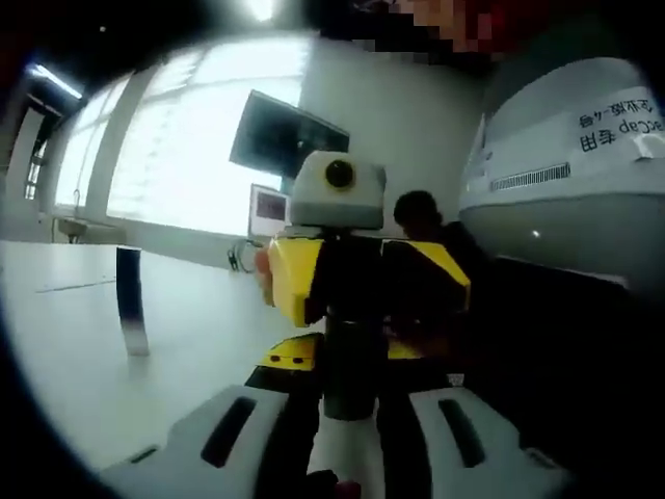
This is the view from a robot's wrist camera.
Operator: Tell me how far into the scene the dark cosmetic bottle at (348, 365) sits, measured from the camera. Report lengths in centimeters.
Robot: It's roughly 9 cm from the lens.
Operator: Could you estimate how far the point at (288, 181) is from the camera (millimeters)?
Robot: Approximately 1212 mm.
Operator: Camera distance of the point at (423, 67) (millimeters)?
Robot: The point at (423, 67) sits about 1358 mm away.
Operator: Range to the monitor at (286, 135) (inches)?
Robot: Roughly 37 in.
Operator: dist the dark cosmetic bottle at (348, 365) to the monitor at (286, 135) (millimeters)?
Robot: Around 1038 mm.
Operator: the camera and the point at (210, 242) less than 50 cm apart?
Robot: No.
